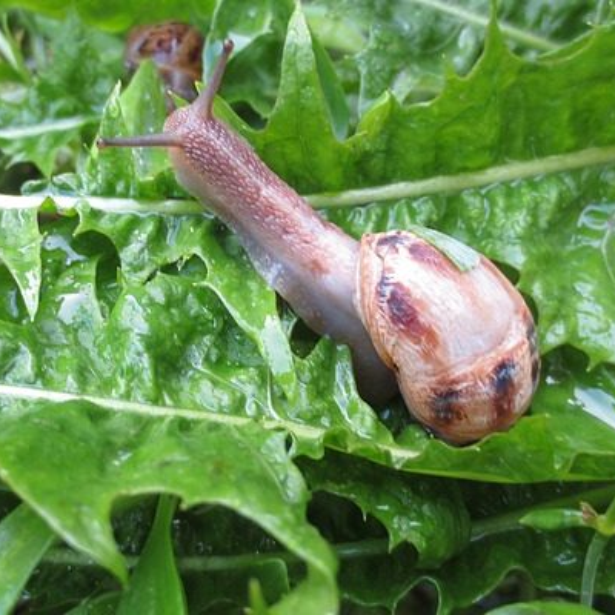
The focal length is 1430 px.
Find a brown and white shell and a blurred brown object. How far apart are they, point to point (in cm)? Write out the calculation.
Brown and white shell: at (448, 335), depth: about 19.2 cm
Blurred brown object: at (168, 54), depth: about 23.4 cm
Gap in the image plane: about 6.0 cm
Depth gap = 23.4 - 19.2 = 4.2 cm
Total distance = sqrt(gap in the image plane^2 + depth gap^2) = sqrt(6.0^2 + 4.2^2) = 7.3 cm
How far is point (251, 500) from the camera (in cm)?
16.9
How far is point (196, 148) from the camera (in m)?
0.207
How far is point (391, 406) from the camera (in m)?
0.208
